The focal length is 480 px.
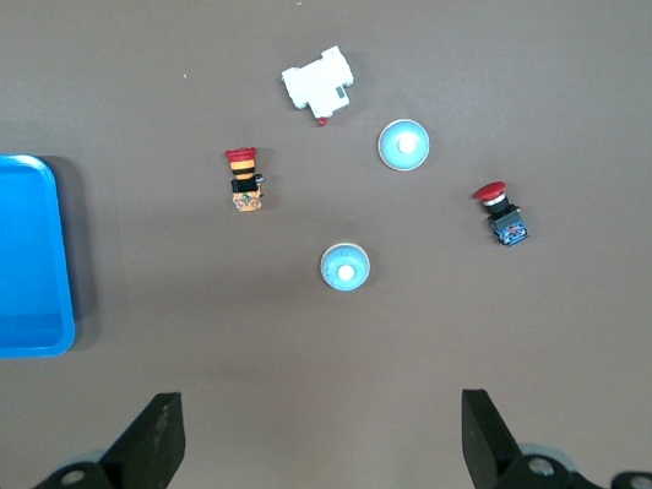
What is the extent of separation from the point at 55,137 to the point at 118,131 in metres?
0.082

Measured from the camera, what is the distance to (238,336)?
0.661 m

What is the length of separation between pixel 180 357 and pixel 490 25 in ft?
1.950

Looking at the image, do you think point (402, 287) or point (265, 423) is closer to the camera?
point (402, 287)

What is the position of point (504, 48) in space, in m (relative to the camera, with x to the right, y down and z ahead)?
(0.219, -0.241, 0.560)

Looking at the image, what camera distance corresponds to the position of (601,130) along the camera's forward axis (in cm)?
57.3

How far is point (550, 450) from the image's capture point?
67.0cm

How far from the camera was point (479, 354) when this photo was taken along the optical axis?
64.6 centimetres

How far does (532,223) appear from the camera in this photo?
604 mm

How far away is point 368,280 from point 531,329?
233mm

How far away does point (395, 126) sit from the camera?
1.874ft

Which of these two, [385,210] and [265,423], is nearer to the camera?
[385,210]

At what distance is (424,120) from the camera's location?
585 mm

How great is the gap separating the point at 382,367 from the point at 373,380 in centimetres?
2.4

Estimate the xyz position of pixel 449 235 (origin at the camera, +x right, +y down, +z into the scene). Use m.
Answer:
(0.162, -0.012, 0.614)

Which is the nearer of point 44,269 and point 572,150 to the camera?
point 572,150

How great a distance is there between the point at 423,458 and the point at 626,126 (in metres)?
0.529

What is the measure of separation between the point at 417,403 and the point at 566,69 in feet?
1.588

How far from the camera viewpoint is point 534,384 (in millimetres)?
650

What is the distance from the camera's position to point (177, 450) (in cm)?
14.9

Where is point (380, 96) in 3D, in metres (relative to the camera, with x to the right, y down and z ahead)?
(0.068, -0.185, 0.582)
